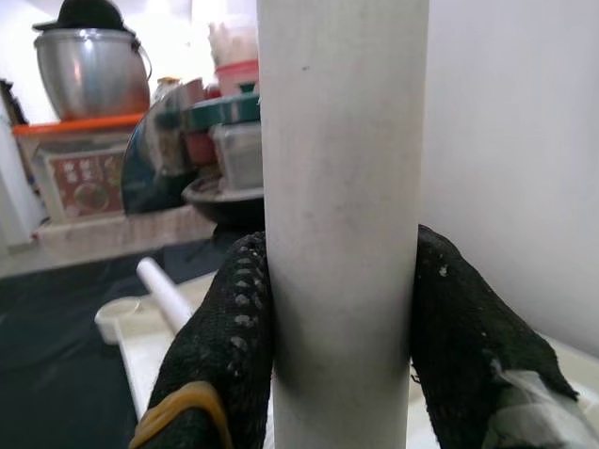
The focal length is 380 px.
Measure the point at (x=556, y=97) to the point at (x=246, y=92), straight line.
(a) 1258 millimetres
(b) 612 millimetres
b
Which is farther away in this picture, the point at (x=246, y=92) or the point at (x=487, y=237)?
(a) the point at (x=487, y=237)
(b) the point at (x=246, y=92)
b
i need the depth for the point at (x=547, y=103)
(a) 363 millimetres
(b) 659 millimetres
a
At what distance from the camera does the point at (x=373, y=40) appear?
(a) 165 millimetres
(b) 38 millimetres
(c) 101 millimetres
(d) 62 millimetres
d
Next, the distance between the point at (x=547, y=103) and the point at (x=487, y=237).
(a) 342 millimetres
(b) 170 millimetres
b
